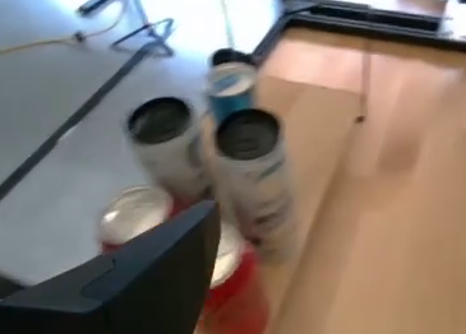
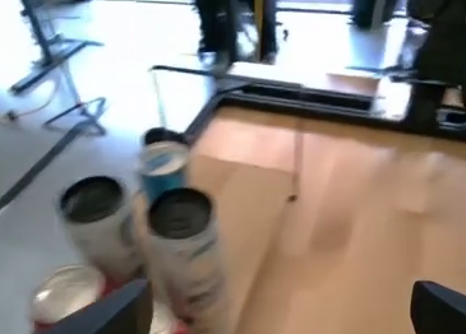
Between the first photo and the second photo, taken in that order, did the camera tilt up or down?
up
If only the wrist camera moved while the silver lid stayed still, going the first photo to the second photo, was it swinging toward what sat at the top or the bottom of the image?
the top
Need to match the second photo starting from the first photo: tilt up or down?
up
